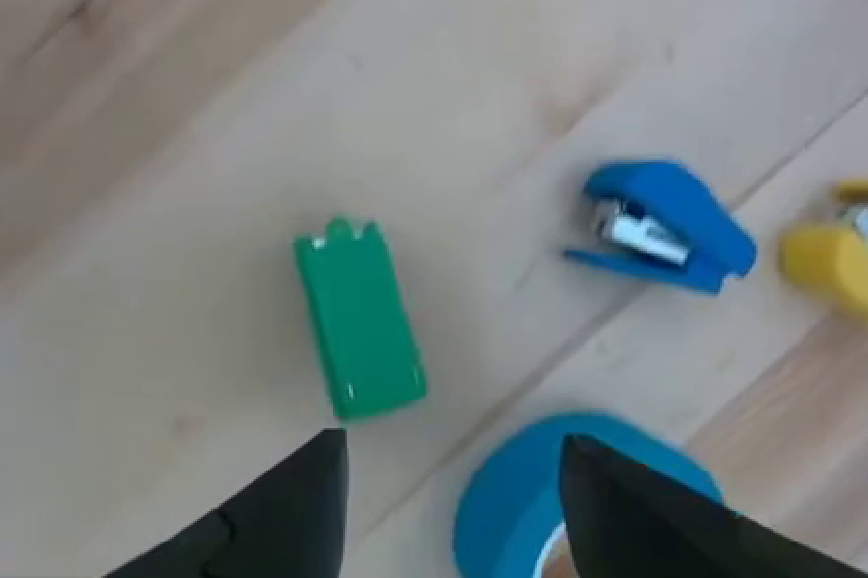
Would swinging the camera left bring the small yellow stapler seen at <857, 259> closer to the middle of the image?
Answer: no
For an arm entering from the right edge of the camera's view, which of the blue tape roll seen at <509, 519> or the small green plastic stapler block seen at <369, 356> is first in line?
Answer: the blue tape roll
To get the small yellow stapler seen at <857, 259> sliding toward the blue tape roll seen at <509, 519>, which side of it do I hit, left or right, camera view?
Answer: right
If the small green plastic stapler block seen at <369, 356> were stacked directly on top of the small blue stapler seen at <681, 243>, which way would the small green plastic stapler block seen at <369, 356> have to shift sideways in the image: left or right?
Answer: right
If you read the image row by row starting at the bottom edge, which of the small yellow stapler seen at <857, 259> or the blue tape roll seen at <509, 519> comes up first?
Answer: the blue tape roll
